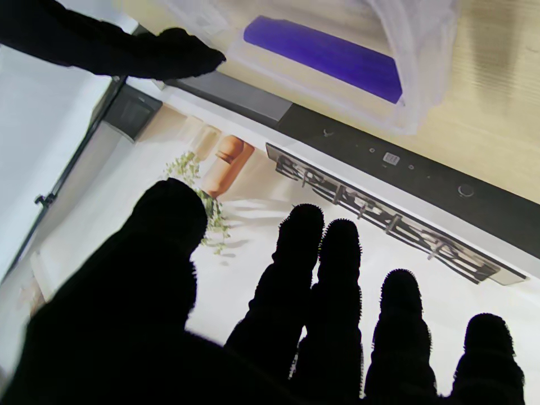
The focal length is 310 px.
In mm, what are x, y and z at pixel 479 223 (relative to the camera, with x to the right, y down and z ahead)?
(317, 32, 436)

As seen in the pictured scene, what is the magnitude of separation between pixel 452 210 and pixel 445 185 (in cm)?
4.4

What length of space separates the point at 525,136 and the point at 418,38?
0.662 feet

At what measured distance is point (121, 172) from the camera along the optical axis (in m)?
1.000

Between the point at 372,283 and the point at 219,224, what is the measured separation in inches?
14.40

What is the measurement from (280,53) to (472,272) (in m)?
0.405

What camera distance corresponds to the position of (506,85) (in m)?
0.193

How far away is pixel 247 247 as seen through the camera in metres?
0.647

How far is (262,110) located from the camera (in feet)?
2.535

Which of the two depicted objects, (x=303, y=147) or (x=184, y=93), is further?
(x=184, y=93)

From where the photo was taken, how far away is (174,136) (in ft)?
3.058

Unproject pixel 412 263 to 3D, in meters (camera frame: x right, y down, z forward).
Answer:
(0.232, 0.099, 0.481)

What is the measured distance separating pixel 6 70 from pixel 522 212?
4.534ft

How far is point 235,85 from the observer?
864 millimetres

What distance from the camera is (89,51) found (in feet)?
0.774

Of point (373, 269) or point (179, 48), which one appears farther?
point (373, 269)

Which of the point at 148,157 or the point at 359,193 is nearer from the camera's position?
the point at 359,193

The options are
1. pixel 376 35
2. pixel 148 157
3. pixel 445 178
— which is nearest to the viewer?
pixel 376 35

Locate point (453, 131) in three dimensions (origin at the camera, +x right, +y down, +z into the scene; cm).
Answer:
(19.9, -7.7, 31.5)

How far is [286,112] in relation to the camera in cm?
73.1

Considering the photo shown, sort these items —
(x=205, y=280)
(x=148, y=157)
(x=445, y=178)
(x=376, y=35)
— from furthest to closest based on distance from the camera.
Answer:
1. (x=148, y=157)
2. (x=205, y=280)
3. (x=445, y=178)
4. (x=376, y=35)

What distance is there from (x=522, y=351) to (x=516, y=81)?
37.6 cm

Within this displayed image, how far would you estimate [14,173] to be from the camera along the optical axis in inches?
45.39
